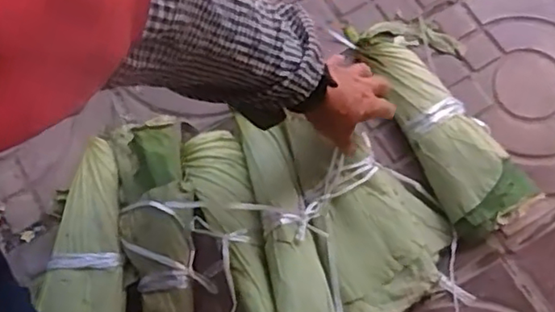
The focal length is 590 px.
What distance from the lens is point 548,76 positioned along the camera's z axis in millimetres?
815

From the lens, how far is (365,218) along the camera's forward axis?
2.234 ft

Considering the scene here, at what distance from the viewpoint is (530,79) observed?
0.81m

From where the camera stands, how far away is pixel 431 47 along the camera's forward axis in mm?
820

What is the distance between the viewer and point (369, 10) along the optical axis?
2.744 feet

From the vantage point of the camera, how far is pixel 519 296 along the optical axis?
2.365ft

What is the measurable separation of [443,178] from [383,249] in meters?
0.12

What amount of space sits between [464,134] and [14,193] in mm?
556

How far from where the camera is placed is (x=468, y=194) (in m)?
0.70

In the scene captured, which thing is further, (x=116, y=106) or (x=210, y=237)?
(x=116, y=106)

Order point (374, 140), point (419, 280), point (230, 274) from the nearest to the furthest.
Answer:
point (230, 274), point (419, 280), point (374, 140)

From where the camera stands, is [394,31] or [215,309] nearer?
[215,309]

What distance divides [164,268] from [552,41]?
59.1 centimetres

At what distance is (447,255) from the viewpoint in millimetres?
721

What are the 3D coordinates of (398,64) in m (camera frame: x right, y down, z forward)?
(0.147, -0.111, 0.755)

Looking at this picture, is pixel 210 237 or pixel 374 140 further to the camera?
pixel 374 140

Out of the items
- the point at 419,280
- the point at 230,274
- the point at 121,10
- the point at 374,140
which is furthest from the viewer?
the point at 374,140

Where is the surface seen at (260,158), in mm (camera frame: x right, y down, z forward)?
(-20, 4, 687)

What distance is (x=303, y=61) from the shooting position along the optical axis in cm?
48.5

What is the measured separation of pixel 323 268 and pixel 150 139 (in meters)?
0.24

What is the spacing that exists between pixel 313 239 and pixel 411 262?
0.12 meters

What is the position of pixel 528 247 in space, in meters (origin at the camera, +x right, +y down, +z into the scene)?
(0.303, 0.113, 0.743)

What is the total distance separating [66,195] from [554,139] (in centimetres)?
62.1
